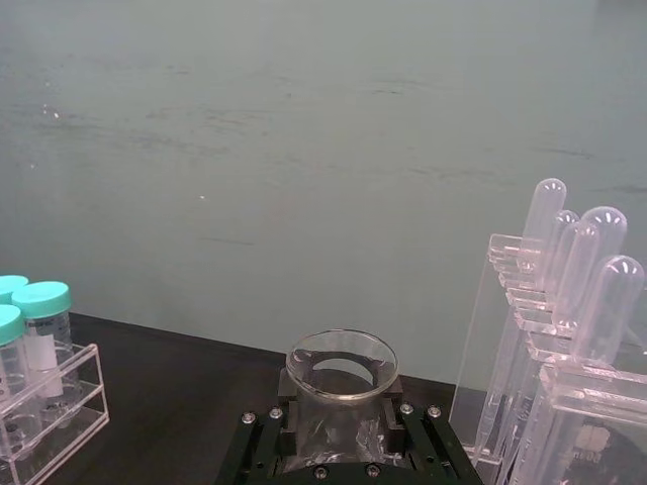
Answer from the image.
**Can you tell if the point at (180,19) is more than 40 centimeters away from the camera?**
Yes

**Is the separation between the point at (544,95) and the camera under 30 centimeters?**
No

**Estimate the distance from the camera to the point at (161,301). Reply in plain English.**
From the lens, the point at (161,301) is about 90.9 centimeters away.

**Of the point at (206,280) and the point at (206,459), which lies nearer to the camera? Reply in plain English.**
Looking at the point at (206,280) and the point at (206,459), what sits nearer the lens is the point at (206,459).

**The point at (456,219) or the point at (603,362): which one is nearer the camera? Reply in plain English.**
Of the point at (603,362) and the point at (456,219), the one nearer the lens is the point at (603,362).

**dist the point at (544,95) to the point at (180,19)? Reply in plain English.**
The real-world distance between the point at (544,95) and the point at (180,19) is approximately 61.3 centimeters.

